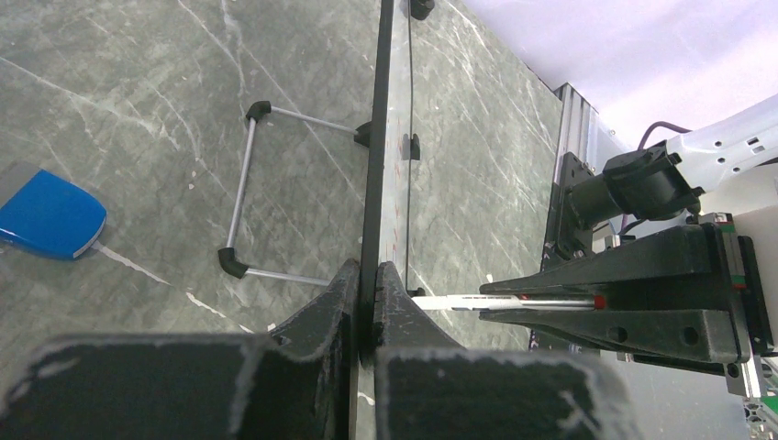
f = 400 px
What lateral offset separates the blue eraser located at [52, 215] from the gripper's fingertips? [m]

0.186 metres left

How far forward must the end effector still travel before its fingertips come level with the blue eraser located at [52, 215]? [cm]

Around 6.2 centimetres

